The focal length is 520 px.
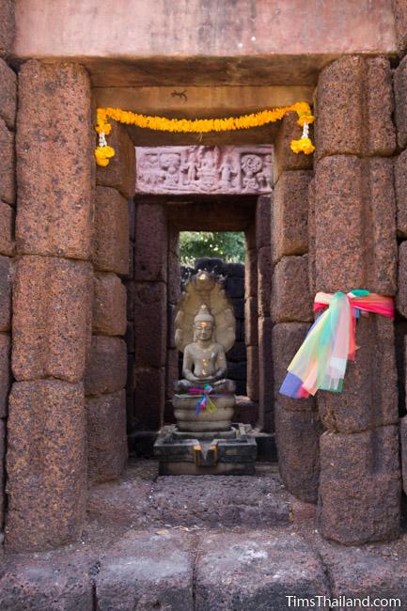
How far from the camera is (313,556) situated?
10.0ft

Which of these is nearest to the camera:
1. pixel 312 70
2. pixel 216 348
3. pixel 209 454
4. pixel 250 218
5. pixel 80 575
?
pixel 80 575

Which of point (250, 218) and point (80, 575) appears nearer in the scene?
point (80, 575)

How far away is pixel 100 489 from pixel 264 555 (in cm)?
140

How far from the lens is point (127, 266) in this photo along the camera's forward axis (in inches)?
175

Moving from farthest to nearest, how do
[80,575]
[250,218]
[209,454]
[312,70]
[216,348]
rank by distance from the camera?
[250,218]
[216,348]
[209,454]
[312,70]
[80,575]

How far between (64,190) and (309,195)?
166cm

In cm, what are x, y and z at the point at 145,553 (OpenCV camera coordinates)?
(-35, 149, 314)

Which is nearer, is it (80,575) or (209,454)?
(80,575)

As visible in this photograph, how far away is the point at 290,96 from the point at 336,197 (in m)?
1.06

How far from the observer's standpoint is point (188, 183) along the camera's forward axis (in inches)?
242

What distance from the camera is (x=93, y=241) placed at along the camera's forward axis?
12.6 feet

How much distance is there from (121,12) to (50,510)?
324cm

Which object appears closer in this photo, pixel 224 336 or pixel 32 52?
pixel 32 52

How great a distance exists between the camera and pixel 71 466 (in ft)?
10.8

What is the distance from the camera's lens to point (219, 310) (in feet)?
18.4

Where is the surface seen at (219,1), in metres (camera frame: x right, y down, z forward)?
(0.11, -2.02, 3.47)

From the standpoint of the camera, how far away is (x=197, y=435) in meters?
4.72

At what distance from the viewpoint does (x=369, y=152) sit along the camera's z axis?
3.35 metres

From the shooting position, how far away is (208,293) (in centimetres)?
565

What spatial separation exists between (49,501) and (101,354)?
1129mm

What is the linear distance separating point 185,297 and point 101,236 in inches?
72.3

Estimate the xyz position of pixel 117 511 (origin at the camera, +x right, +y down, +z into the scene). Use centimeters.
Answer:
(-60, 144, 364)
